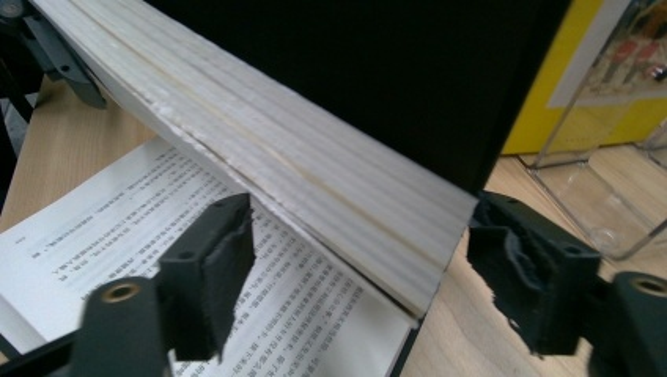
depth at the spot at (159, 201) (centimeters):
22.6
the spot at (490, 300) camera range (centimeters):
18.1
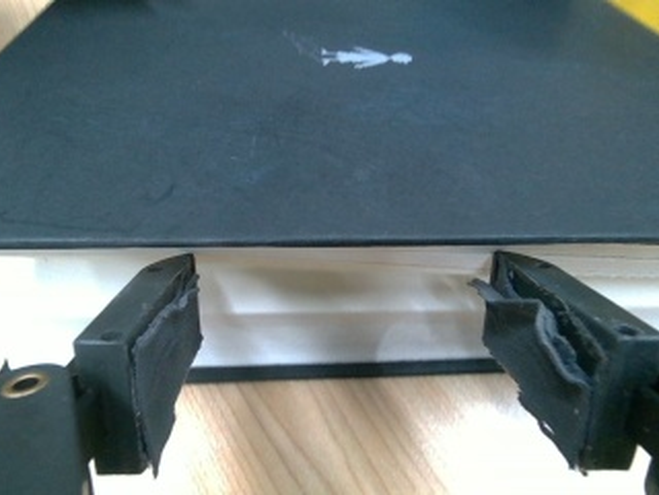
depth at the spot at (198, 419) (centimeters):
12.1
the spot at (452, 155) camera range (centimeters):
10.6
